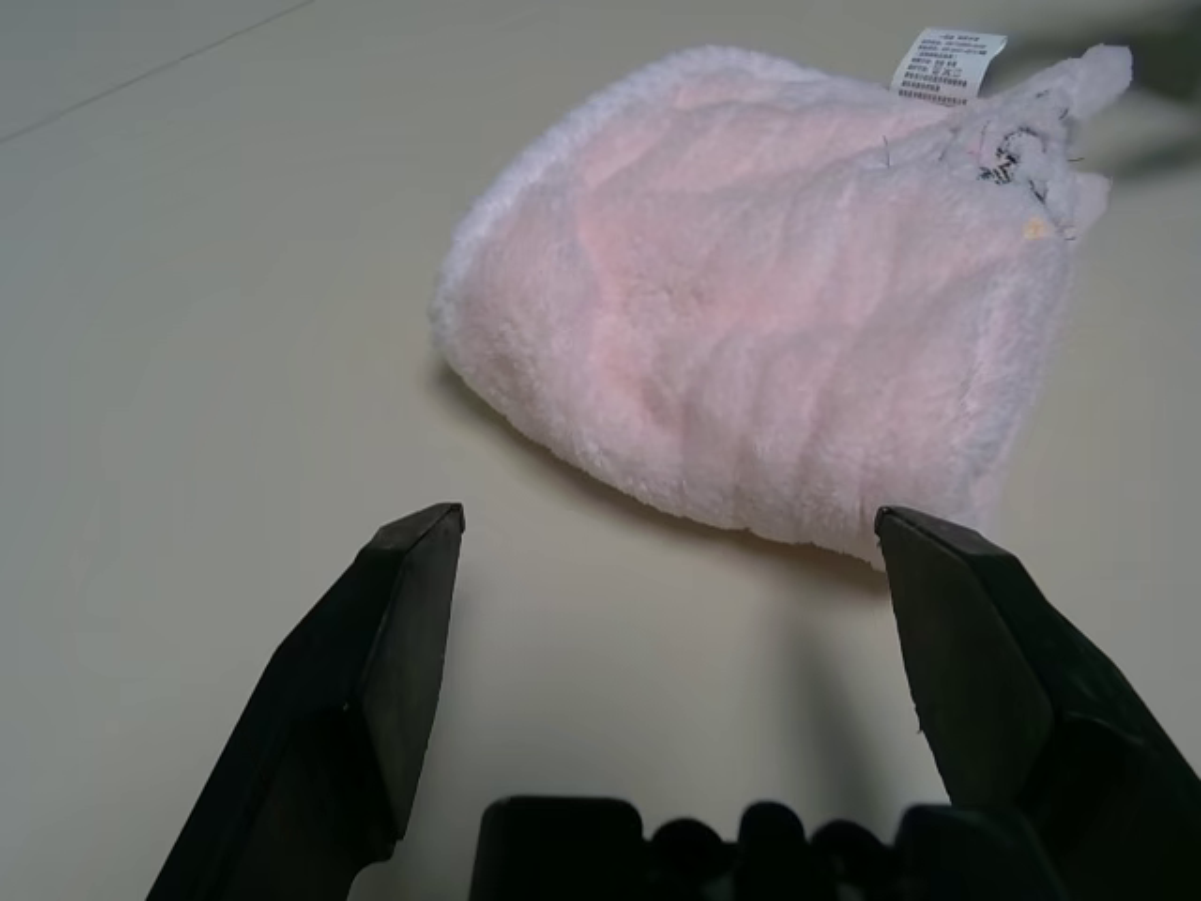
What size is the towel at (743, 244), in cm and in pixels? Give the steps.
Physical span: about 13.3 cm
Opposite edges: (492, 184), (1060, 321)
Span in pixels = sqrt((1060 - 492)^2 + (321 - 184)^2) = 584 px
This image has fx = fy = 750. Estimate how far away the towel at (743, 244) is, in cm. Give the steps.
Distance from the camera = focal length * physical span / span in pixels = 750 * 13.3 / 584 = 17.1 cm
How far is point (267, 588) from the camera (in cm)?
16.7
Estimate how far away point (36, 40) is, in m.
0.353
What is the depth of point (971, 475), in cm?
14.1
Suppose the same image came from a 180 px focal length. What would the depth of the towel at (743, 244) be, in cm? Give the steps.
Distance from the camera = focal length * physical span / span in pixels = 180 * 13.3 / 584 = 4.1 cm
